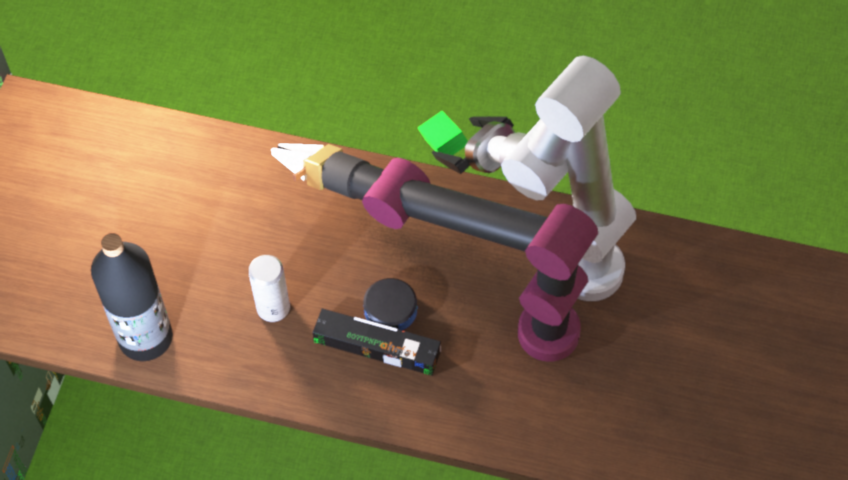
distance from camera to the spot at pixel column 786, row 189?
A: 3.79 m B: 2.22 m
A
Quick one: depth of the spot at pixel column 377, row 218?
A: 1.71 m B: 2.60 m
B
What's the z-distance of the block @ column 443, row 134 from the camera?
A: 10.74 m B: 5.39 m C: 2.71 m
C
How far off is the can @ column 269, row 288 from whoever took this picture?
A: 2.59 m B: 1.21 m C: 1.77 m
A
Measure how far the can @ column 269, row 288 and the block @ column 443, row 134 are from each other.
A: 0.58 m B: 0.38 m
B
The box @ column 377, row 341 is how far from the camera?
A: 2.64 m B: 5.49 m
A
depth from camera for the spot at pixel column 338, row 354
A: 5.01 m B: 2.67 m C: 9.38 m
B
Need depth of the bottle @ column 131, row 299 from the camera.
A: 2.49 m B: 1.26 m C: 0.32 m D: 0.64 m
A
